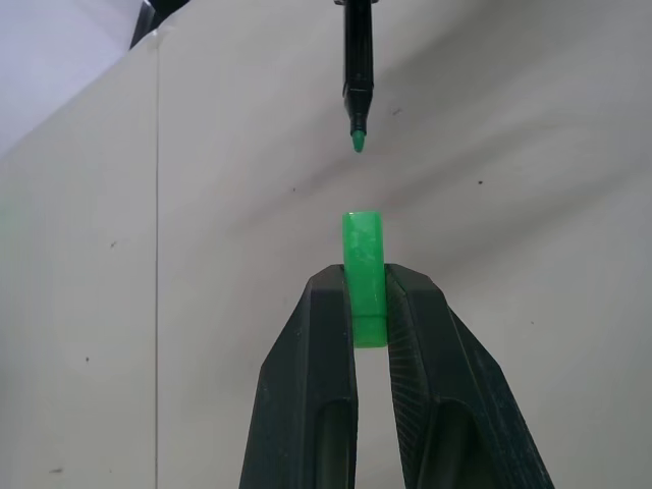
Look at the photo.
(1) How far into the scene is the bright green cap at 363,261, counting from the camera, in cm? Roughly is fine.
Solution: 9 centimeters
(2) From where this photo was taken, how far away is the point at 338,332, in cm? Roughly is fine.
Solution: 7 centimeters
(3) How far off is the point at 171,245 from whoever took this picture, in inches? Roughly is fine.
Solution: 12 inches
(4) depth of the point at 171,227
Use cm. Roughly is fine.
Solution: 31 centimeters
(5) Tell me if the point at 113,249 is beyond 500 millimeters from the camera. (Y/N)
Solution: N
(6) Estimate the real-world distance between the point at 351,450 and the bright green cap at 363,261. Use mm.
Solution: 43 millimeters
